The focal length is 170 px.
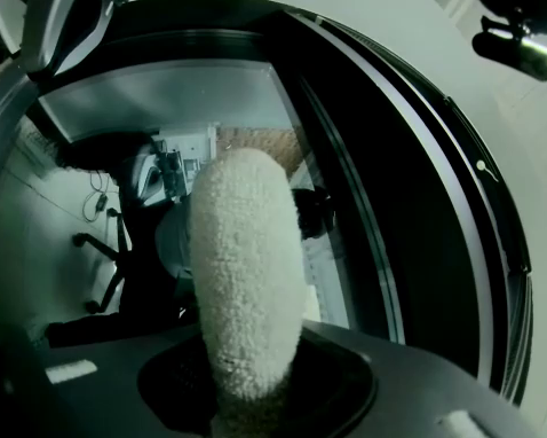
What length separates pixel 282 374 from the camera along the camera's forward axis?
59mm

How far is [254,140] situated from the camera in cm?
214.4

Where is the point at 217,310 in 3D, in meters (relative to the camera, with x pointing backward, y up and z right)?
(-0.053, -0.031, -0.019)

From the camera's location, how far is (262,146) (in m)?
2.27

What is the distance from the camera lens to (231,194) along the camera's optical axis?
2.21 inches

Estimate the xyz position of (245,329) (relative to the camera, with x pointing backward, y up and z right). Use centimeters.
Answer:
(-5.3, -3.8, -0.9)

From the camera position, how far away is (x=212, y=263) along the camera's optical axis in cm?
5.5

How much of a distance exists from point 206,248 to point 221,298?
0.059 feet

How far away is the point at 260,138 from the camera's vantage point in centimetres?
213.1

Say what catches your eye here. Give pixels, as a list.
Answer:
- glass (236, 108)
- cloth (244, 270)

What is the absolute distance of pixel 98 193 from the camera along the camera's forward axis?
22.95 inches

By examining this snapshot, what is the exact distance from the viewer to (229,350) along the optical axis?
0.05 m
